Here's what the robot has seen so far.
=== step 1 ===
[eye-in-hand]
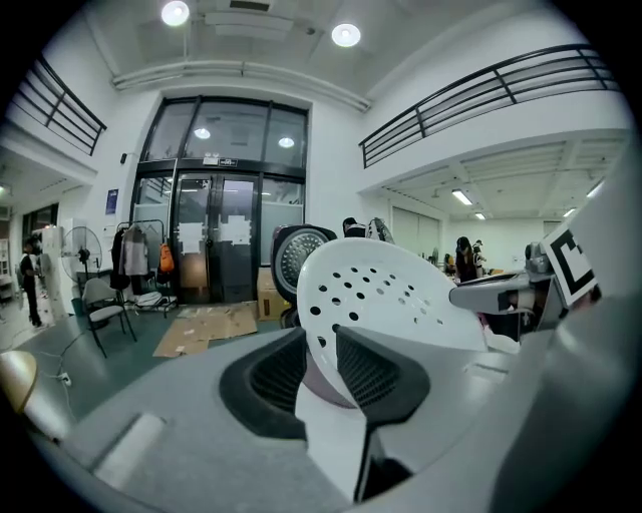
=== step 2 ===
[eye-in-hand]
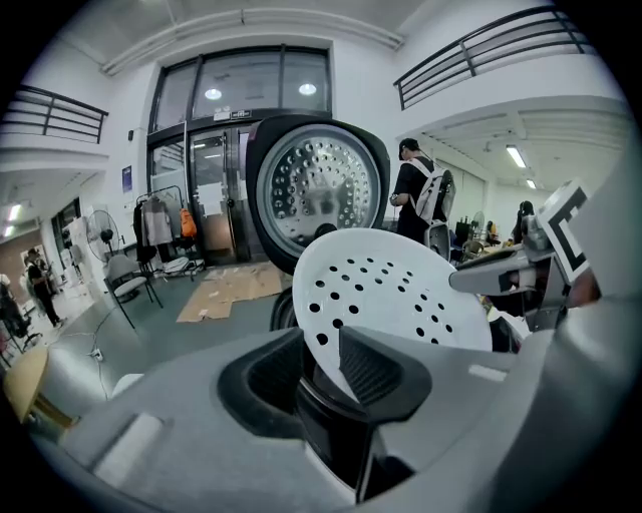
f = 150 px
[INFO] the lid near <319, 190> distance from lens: 0.24 m
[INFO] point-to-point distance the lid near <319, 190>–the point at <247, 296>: 1.82 m
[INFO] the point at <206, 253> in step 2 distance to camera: 2.46 m
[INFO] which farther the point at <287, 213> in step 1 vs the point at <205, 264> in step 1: The point at <287, 213> in step 1
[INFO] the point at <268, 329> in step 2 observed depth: 1.25 m
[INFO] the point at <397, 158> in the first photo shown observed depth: 2.23 m
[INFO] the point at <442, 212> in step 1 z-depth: 5.15 m
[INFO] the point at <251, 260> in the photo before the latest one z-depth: 2.69 m
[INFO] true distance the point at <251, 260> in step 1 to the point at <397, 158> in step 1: 3.24 m
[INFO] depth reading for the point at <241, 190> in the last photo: 2.27 m
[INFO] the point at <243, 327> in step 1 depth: 1.79 m
